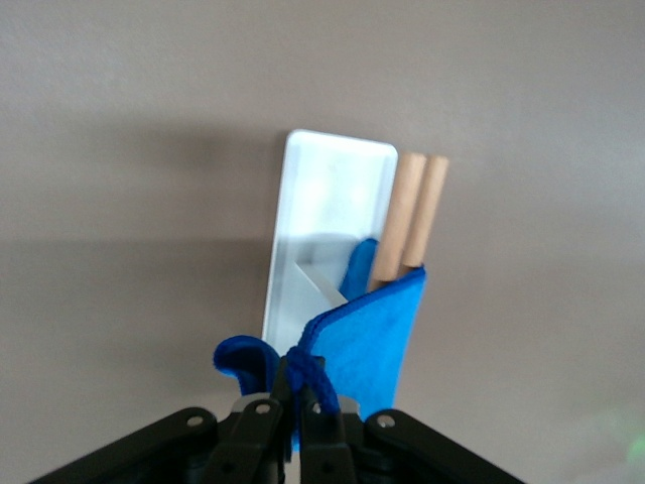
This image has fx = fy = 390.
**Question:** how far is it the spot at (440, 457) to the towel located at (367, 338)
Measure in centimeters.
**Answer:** Looks like 12.8 cm.

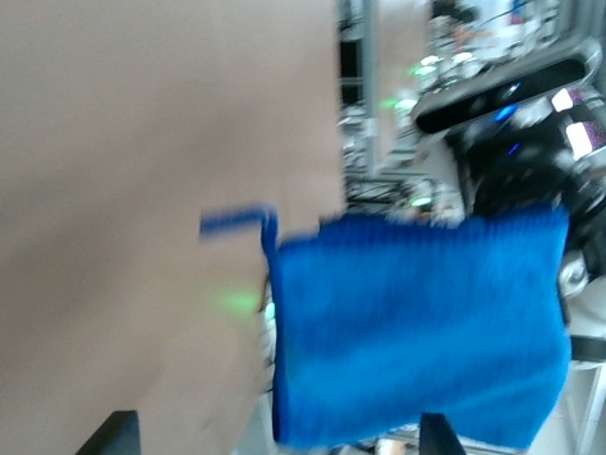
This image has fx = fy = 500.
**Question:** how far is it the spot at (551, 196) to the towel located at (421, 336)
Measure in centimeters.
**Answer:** Looks like 15.1 cm.

